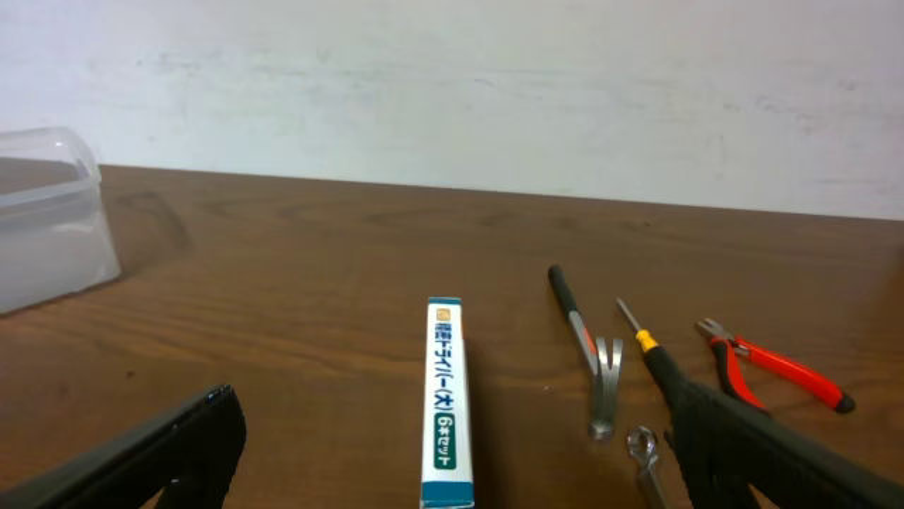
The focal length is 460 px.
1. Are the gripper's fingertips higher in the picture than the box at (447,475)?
Yes.
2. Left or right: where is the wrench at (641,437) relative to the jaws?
Right.
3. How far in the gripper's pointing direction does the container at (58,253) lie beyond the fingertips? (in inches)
10.2 inches.
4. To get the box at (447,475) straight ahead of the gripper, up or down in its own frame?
Down.
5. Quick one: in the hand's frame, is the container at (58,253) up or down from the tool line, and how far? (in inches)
3.2 inches down.
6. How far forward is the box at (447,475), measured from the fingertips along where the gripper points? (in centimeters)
5.0 centimeters.
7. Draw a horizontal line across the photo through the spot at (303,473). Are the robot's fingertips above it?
Yes.
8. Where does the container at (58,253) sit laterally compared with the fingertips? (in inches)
12.5 inches to the left.
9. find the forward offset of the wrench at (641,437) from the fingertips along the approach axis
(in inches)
5.6 inches.
